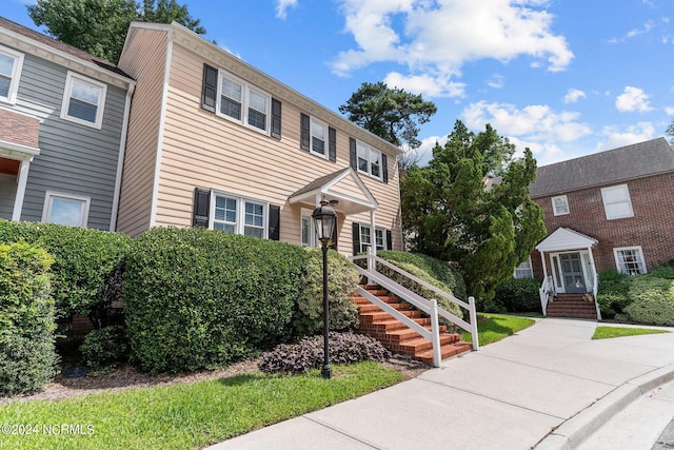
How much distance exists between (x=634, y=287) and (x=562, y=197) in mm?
6620

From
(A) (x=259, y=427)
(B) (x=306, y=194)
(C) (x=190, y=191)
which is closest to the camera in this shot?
(A) (x=259, y=427)

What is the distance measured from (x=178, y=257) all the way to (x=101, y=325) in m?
2.29

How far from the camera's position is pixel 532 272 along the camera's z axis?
18.7 meters

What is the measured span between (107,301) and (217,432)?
400cm

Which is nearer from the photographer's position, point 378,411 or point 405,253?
point 378,411

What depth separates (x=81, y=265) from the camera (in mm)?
5207

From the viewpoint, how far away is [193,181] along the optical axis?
25.0ft

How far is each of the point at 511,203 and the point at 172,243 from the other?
10.7m

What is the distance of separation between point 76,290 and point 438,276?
9230 millimetres

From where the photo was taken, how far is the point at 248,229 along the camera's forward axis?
848cm

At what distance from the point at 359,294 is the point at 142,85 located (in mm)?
8456

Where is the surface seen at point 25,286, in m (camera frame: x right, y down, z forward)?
(-4.14, 0.81, 4.23)

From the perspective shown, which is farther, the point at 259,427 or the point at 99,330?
the point at 99,330

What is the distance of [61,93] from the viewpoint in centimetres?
838

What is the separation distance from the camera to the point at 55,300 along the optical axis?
15.9ft

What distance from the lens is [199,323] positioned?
5109mm

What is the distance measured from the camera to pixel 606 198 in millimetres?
17250

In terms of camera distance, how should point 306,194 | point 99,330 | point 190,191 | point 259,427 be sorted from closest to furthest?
1. point 259,427
2. point 99,330
3. point 190,191
4. point 306,194

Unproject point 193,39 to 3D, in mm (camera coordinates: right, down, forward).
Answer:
(-3648, -4704, 8078)

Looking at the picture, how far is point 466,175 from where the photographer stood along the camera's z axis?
1102 cm

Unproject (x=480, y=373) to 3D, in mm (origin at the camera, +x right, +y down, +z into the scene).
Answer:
(2484, 2566, 5500)

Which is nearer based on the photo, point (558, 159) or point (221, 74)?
point (221, 74)
